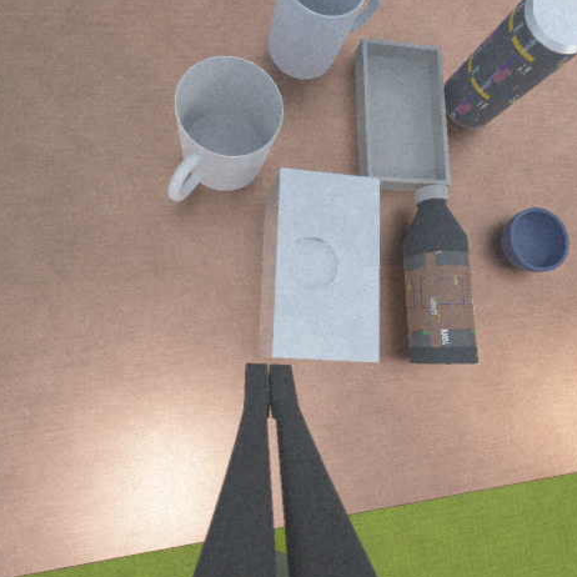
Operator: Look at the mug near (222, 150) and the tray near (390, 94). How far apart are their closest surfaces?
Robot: ~0.10 metres
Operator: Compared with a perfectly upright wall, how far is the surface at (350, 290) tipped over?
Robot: ~90 degrees
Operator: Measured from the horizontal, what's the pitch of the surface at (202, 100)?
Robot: ~87 degrees
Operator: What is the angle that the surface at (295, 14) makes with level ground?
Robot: ~90 degrees
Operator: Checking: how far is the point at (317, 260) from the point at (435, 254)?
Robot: ~0.12 metres
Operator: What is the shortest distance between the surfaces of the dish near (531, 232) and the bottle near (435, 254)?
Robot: ~0.06 metres
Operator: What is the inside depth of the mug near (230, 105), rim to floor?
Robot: ~0.07 metres
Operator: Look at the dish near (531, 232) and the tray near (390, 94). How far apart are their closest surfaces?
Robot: ~0.08 metres
